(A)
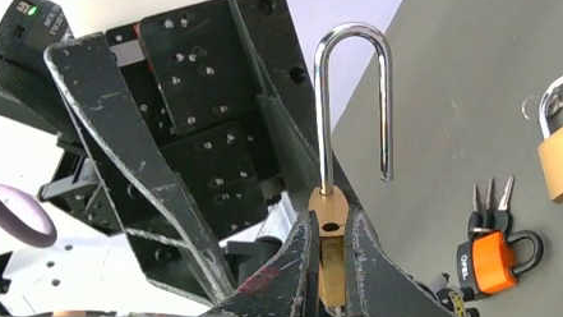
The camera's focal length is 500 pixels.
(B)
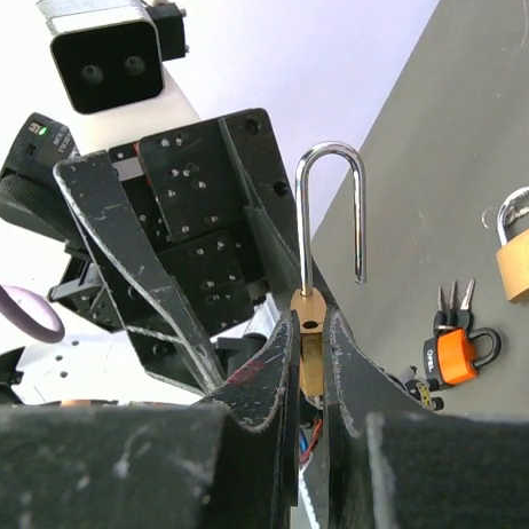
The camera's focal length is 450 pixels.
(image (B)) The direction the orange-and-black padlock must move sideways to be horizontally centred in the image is left.
